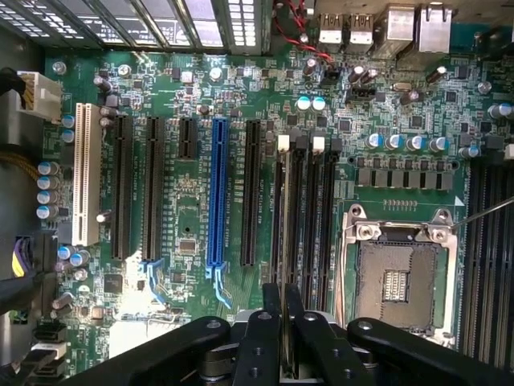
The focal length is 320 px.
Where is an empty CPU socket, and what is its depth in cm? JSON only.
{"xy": [397, 281], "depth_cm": 20.1}
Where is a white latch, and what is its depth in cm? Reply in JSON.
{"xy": [283, 143], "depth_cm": 18.3}
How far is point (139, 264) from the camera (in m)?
0.189
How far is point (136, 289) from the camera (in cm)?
20.5
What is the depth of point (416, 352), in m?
0.085
